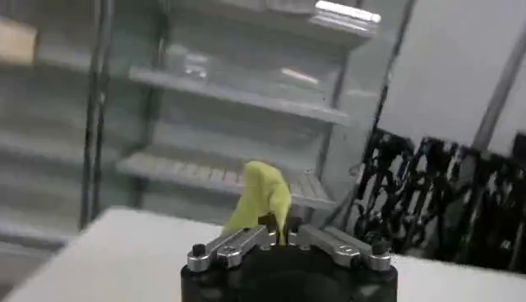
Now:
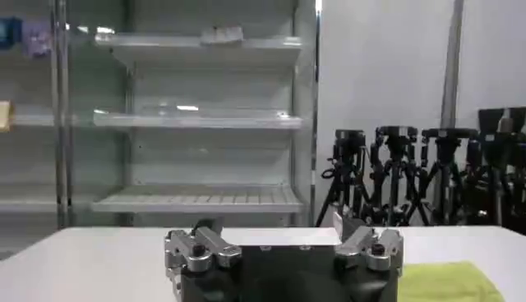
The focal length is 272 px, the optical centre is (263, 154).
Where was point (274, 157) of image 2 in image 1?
[304, 143]
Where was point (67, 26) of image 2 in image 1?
out of view
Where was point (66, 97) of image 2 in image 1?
[107, 41]
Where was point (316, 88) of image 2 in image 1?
[386, 89]
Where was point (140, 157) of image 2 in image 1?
[167, 116]
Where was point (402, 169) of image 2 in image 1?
[433, 181]
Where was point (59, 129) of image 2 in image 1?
[94, 76]
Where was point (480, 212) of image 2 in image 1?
[504, 241]
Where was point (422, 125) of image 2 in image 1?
[455, 137]
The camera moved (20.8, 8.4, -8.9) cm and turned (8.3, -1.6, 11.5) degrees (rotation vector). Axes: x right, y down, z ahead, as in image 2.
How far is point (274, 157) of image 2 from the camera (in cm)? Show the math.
Match in image 1: (304, 143)
Lens distortion: small
With the camera's turn undone = (304, 143) rotated by (-8.3, 1.6, -11.5) degrees = (313, 173)
Shift in x = 313 - 274 = 39 px
Pixels from centre = 313 - 263 = 50 px
Depth = (focal length · move right - pixels from centre · move ahead) / shift = (272 · 20.8 - 50 · (-8.9)) / 39 = (5657.6 - (-445)) / 39 = 6102.6 / 39 = 156.5 cm
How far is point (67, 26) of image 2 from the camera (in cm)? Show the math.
Match in image 1: out of view, so can't triangulate
Depth ≈ 99.8 cm
